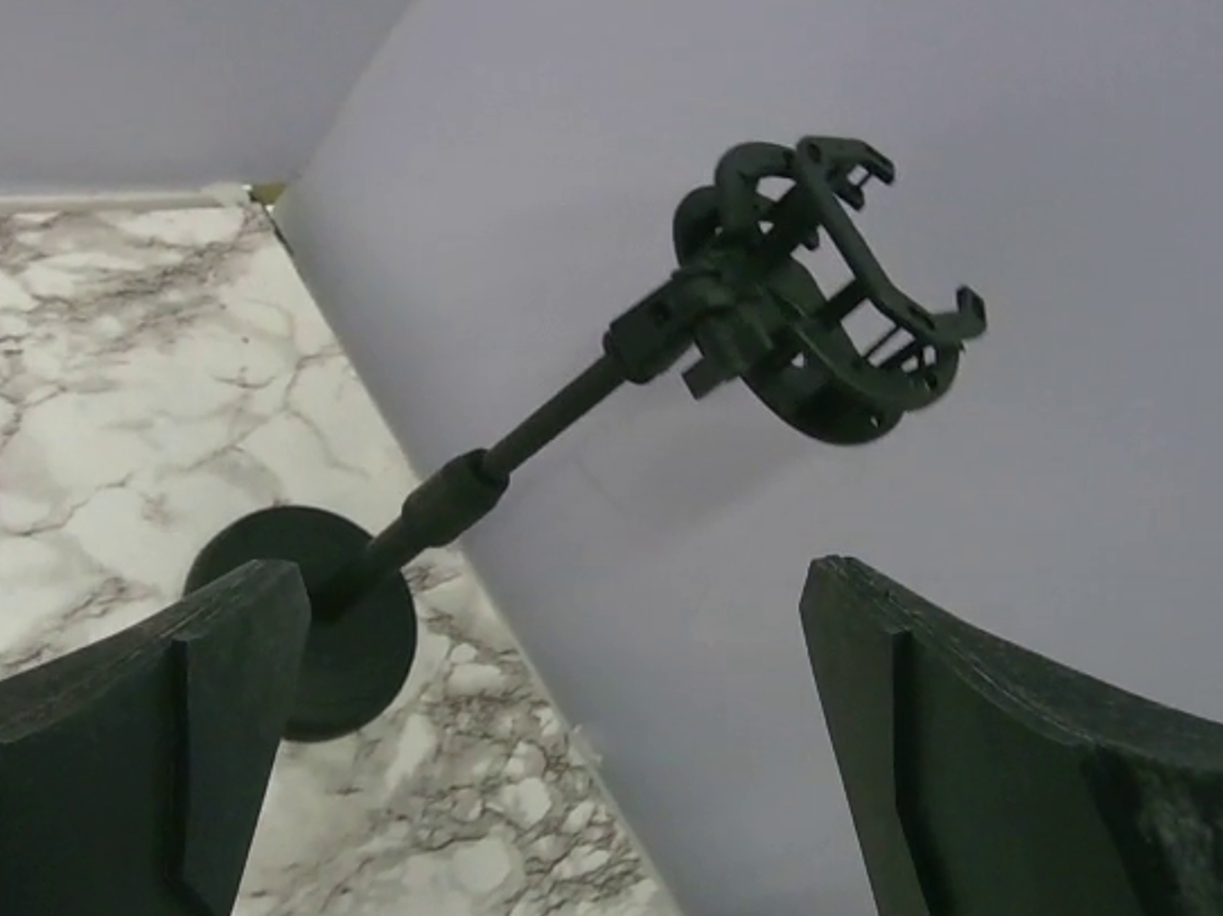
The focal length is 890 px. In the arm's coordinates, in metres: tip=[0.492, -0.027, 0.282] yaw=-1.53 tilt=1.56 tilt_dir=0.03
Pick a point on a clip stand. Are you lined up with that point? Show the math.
Clip stand: at (741, 301)
Spot straight below the gripper: (107, 896)
Offset right in the image: about 0.071 m
Offset up in the image: about 0.127 m
Image right, in the arm's axes = (cos(yaw), sin(yaw)) = (cos(-1.53), sin(-1.53)) = (0.041, -0.999)
Image up, in the arm's axes = (-sin(yaw), cos(yaw)) = (0.999, 0.041)
Move = offset right * image right + offset up * image up = 0.071 * (0.041, -0.999) + 0.127 * (0.999, 0.041) = (0.130, -0.066) m
Goal = tip + move = (0.492, -0.027) + (0.130, -0.066) = (0.622, -0.093) m
Length of the move = sqrt(0.130^2 + (-0.066)^2) = 0.146 m
Lined up (within 0.02 m)? 0.146 >= 0.02, so no
